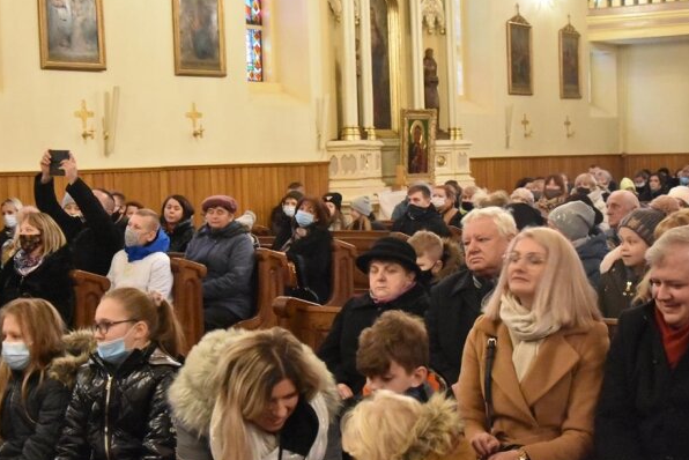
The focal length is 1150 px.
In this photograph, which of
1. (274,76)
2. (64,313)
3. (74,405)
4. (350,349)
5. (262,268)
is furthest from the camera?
(274,76)

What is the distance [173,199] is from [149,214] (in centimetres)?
270

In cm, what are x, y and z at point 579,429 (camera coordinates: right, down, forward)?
(85, 72, 416)

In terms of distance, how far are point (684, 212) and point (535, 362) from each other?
72.3 inches

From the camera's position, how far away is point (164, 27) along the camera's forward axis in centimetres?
1512

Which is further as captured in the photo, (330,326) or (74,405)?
(330,326)

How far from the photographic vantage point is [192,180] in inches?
612

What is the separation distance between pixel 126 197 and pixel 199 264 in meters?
6.58

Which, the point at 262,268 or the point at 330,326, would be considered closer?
the point at 330,326

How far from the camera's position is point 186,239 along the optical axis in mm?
10498

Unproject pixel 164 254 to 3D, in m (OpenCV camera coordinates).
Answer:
(-1.23, 0.17, 7.79)

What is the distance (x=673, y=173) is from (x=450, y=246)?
20071 millimetres

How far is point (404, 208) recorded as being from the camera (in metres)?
11.8

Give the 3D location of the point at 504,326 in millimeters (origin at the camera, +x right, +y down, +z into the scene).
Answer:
(609, 367, 4373)

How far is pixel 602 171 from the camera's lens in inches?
744

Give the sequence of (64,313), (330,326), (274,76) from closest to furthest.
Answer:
(330,326)
(64,313)
(274,76)

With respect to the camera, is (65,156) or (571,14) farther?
(571,14)

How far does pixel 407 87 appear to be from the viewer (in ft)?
64.8

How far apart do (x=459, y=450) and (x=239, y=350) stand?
77 cm

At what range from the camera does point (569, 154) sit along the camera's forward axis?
80.2 feet

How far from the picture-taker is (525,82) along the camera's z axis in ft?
75.8

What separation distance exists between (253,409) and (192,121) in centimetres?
1221

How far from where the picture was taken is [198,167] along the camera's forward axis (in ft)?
51.2
